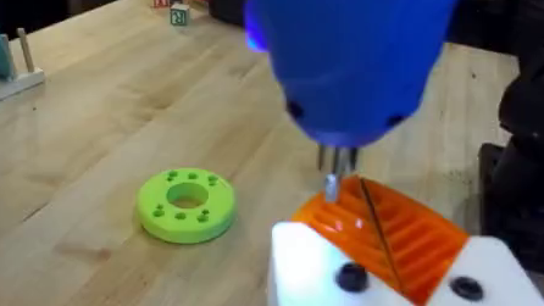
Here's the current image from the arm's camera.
1. What is the true 3D distance from pixel column 425, row 140 to pixel column 204, row 143?
28.0 cm
2. Tell me how far into the scene pixel column 276, row 198 sits, measured from the camera.
44.4 cm
3. For my depth test, please say which of pixel column 425, row 140 and pixel column 260, row 166 is the farther object.
pixel column 425, row 140
